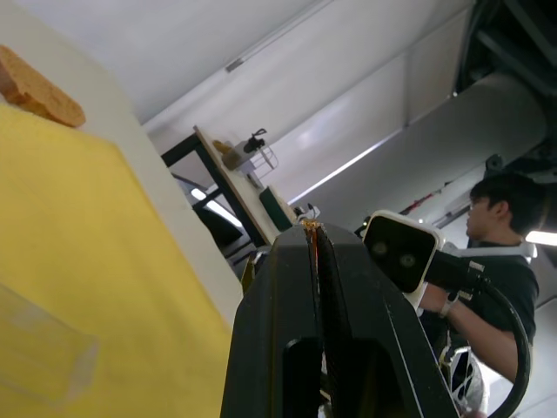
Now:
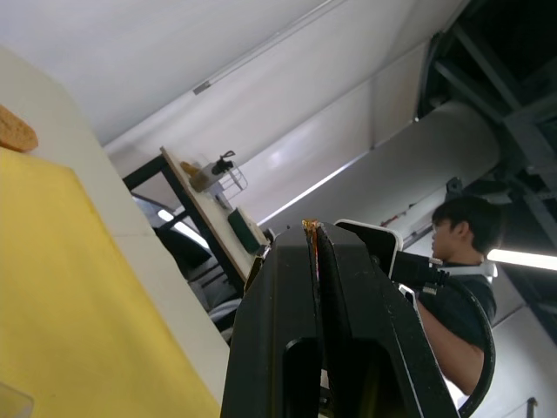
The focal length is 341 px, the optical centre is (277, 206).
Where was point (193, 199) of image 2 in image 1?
[226, 177]
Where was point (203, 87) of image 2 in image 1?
[235, 64]
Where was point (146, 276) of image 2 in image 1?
[186, 246]
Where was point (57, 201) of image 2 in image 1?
[105, 173]
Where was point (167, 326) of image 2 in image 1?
[207, 293]
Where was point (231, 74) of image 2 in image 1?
[263, 50]
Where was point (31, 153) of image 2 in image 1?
[81, 128]
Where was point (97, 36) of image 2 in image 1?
[133, 15]
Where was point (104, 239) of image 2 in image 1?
[147, 210]
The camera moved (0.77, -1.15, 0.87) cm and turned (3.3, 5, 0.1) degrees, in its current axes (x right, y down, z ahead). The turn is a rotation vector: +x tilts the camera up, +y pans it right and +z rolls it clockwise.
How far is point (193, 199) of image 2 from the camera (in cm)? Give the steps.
Same point in image 1: (226, 177)
Lens distortion: small
Without the rotation = (226, 177) rotated by (-3.3, -5, -0.1) degrees = (195, 197)
Shift in x = 195 - 193 = 2 px, too small to triangulate
Estimated depth: about 138.0 cm
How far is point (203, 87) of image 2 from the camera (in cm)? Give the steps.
Same point in image 1: (235, 64)
Lens distortion: small
Without the rotation = (235, 64) rotated by (-3.3, -5, -0.1) degrees = (205, 85)
Shift in x = 205 - 203 = 2 px, too small to triangulate
Estimated depth: about 132.5 cm
